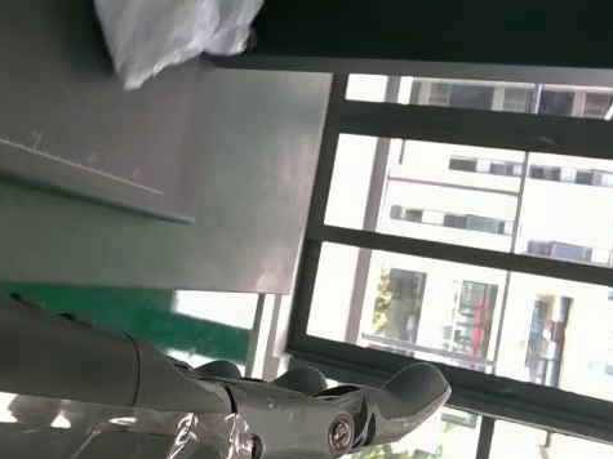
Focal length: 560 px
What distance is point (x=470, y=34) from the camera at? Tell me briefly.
Roughly 0.420 m from the viewpoint.
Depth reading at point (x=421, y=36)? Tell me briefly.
Estimated at 0.433 m.
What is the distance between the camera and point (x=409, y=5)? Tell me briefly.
I'd say 0.438 m.
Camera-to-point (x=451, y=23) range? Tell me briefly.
Somewhere near 0.425 m.
